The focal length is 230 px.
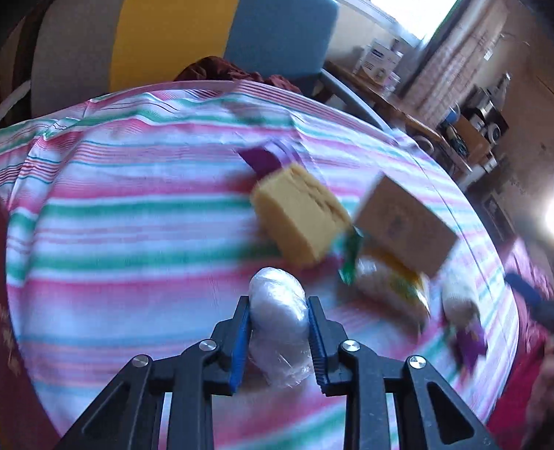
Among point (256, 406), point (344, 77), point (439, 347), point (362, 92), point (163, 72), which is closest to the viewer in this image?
point (256, 406)

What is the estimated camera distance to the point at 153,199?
0.157m

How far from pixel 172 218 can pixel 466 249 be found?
0.459m

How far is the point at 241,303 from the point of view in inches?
4.23

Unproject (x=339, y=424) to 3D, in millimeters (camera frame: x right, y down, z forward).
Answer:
(42, 131, 101)

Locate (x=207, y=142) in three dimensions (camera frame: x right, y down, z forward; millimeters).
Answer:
(-72, -86, 216)

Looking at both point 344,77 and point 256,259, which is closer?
point 256,259

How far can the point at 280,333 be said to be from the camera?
96 millimetres

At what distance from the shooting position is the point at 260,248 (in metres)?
0.166

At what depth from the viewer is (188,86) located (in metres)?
0.282

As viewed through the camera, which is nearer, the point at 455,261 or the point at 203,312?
the point at 203,312

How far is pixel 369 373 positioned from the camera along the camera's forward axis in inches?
2.12

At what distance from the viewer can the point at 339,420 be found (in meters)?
0.103

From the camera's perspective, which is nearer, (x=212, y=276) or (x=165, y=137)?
(x=212, y=276)

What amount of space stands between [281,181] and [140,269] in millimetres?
110

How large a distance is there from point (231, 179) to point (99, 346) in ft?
0.549

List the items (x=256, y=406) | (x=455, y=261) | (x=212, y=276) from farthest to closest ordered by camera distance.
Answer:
(x=455, y=261) → (x=212, y=276) → (x=256, y=406)

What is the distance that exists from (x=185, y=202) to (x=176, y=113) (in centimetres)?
14.2

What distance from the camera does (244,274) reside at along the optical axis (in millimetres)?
149

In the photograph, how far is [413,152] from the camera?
511 millimetres

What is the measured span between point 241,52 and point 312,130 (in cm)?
54.1

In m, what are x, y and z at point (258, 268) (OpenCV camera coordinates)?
(-0.013, 0.031, 0.155)

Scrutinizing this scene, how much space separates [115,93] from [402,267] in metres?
0.481
